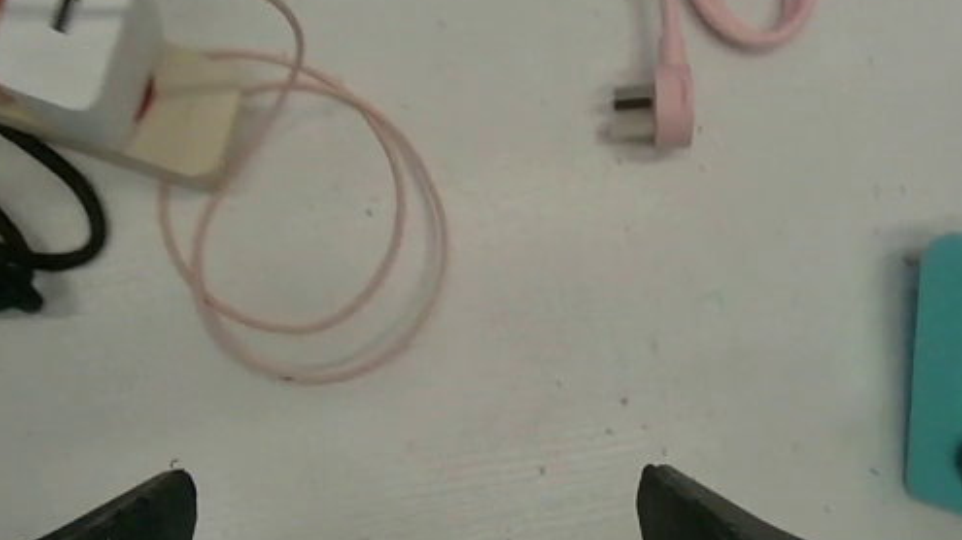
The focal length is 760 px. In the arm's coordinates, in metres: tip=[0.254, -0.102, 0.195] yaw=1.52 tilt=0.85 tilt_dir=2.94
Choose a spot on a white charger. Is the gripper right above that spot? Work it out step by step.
White charger: at (72, 51)
Where the gripper would land: (360, 402)
Gap right in the picture ≈ -0.090 m
Gap up in the picture ≈ 0.111 m
Picture right, in the arm's axes = (cos(yaw), sin(yaw)) = (cos(1.52), sin(1.52)) = (0.051, 0.999)
Picture up, in the arm's axes = (-sin(yaw), cos(yaw)) = (-0.999, 0.051)
Move = gap right · picture right + gap up · picture up = -0.090 · (0.051, 0.999) + 0.111 · (-0.999, 0.051) = (-0.115, -0.084) m
Target = tip + move = (0.254, -0.102) + (-0.115, -0.084) = (0.139, -0.186) m
Distance to move = √((-0.115)² + (-0.084)²) = 0.142 m
Lined up (within 0.02 m)? 0.142 ≥ 0.02, so no
